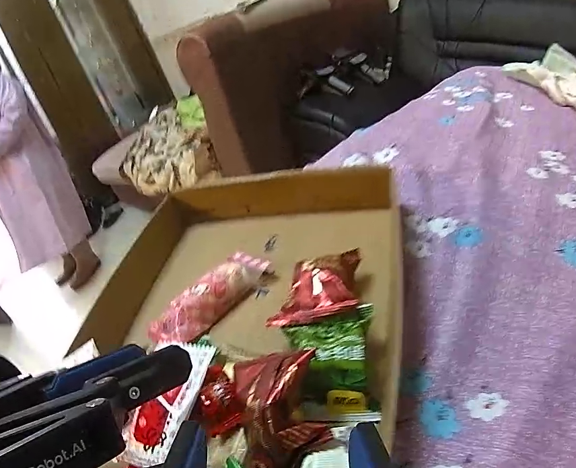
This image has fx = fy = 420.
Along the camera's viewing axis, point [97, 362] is 18 centimetres out.
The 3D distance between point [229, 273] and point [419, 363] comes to 14 centimetres.
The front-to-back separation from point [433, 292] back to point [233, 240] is 10 centimetres.
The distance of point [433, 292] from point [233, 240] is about 17 centimetres.
